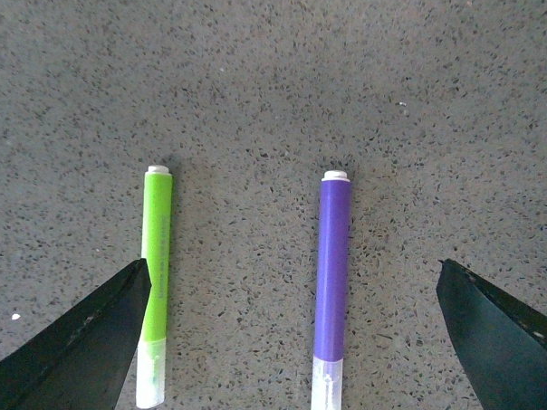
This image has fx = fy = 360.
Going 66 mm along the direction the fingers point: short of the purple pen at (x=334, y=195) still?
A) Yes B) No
A
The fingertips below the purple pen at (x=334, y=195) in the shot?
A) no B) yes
B
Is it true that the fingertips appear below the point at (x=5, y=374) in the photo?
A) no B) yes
A
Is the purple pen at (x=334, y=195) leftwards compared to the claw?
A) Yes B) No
B
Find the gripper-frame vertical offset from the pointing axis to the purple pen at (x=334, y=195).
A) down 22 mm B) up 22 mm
A
